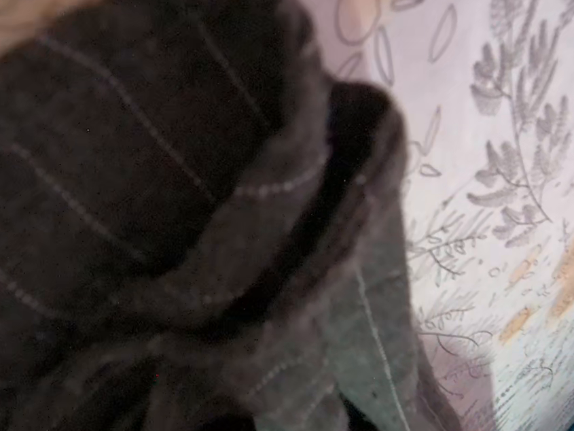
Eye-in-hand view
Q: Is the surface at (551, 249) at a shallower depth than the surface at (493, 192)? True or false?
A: false
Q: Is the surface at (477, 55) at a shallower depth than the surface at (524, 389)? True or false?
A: true
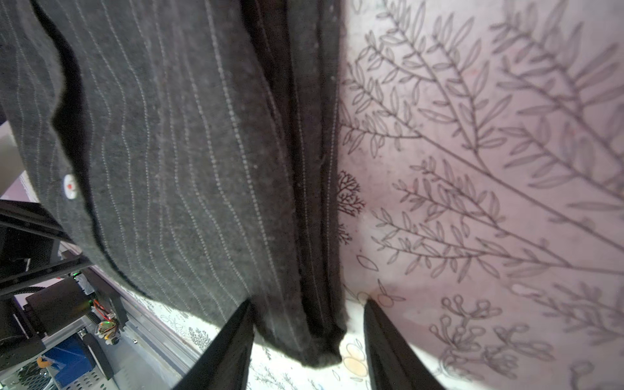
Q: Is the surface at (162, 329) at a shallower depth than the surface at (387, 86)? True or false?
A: false
